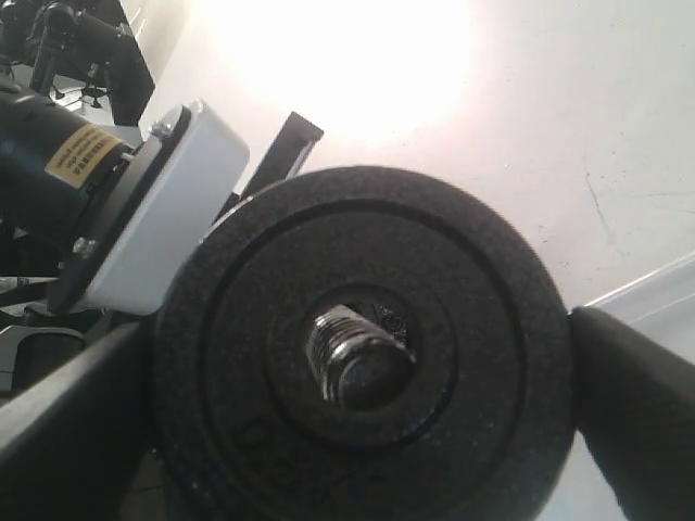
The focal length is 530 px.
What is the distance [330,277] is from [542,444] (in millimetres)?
48

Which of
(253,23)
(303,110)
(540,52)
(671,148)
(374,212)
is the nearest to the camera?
(374,212)

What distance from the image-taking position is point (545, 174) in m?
0.316

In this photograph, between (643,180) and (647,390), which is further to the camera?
(643,180)

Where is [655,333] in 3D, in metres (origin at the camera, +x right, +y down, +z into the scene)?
(0.140, 0.043, 0.246)

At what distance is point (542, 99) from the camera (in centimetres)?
33.4

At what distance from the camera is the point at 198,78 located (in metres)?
0.825

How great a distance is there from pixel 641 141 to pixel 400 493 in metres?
0.254

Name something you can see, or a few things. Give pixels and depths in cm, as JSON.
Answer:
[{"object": "black plate", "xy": [467, 315], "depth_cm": 10.0}]

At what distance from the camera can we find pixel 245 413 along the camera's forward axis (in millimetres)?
95

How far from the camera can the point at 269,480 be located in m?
0.093

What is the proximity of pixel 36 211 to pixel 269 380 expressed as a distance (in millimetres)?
167

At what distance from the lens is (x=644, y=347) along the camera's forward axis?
0.089 m

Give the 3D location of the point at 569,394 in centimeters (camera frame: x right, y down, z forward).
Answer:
(4.1, 2.9, 9.8)

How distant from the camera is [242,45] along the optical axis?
73.2cm

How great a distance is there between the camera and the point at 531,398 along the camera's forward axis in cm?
9.7

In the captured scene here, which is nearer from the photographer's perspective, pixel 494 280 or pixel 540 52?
pixel 494 280
